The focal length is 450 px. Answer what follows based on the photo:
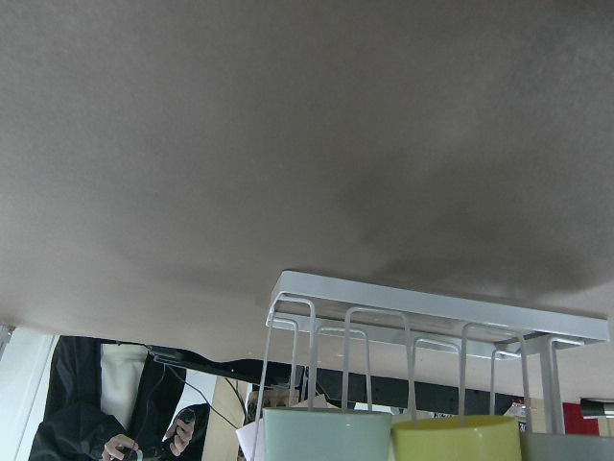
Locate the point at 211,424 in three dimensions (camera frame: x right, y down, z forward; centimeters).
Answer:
(-26.7, 53.1, 124.2)

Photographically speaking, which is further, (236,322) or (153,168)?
(236,322)

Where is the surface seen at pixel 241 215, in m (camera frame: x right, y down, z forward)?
(-0.032, -0.008, 0.214)

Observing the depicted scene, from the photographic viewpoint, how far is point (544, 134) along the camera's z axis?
0.13 meters

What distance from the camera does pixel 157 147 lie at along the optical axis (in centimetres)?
16.5

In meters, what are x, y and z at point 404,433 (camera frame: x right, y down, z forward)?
(0.054, 0.113, 0.251)

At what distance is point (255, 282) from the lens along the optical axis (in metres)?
0.32

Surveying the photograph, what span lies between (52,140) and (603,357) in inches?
18.92

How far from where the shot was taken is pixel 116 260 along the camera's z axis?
1.008 feet

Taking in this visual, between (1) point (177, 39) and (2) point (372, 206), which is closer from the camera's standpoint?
(1) point (177, 39)

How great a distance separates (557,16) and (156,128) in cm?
12.1

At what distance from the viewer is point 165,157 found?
171 millimetres

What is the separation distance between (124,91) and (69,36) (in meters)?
0.02

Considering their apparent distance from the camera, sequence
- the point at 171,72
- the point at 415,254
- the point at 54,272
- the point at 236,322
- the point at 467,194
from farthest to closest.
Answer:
the point at 236,322 > the point at 54,272 > the point at 415,254 > the point at 467,194 > the point at 171,72

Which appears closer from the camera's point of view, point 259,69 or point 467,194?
point 259,69

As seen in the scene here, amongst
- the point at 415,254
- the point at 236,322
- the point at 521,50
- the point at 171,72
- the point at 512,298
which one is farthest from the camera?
the point at 236,322

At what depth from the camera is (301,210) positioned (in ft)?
0.66

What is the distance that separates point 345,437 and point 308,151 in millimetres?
155

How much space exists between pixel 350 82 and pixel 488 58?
0.116 feet

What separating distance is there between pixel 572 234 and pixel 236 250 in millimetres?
169

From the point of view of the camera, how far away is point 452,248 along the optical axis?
0.723ft

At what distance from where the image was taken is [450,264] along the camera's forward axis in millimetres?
241

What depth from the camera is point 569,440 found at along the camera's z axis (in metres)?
0.24
